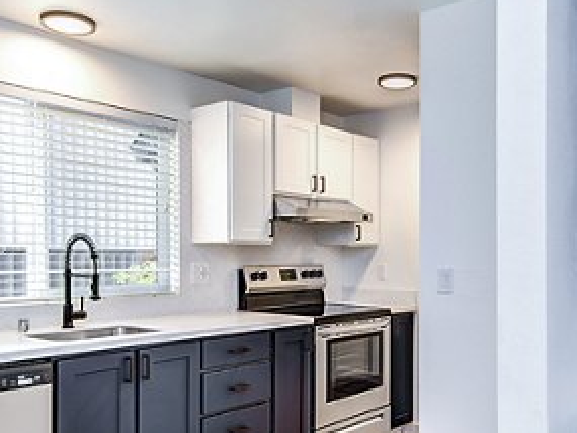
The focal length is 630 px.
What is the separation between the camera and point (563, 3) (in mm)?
1445

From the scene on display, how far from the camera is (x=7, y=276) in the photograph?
3099mm

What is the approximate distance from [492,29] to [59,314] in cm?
242

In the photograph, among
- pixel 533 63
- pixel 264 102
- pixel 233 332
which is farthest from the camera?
pixel 264 102

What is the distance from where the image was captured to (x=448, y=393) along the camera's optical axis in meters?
2.65

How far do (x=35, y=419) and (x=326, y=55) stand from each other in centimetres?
226

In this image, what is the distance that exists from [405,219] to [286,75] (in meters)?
1.37

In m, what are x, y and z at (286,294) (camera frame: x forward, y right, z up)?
(4.28, -0.01, -0.53)

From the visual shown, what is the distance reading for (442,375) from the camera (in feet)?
8.79

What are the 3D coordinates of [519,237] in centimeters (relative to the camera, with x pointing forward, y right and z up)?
(138, 52, -5)

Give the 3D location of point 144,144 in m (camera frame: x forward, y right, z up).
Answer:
(3.75, -0.80, 0.39)

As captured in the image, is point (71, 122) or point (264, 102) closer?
point (71, 122)

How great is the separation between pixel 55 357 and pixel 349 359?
183cm

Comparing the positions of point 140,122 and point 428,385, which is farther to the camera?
point 140,122

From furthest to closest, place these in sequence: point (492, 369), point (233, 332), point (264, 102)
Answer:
point (264, 102)
point (233, 332)
point (492, 369)

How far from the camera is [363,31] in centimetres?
310

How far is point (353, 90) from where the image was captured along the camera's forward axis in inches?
165

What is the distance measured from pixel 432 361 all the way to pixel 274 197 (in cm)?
155

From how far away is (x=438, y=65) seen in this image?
2.77 m

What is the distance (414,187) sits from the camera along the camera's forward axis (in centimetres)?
450

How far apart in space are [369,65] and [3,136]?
1.91m

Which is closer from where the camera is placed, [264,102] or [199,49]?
[199,49]

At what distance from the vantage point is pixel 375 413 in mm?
3932
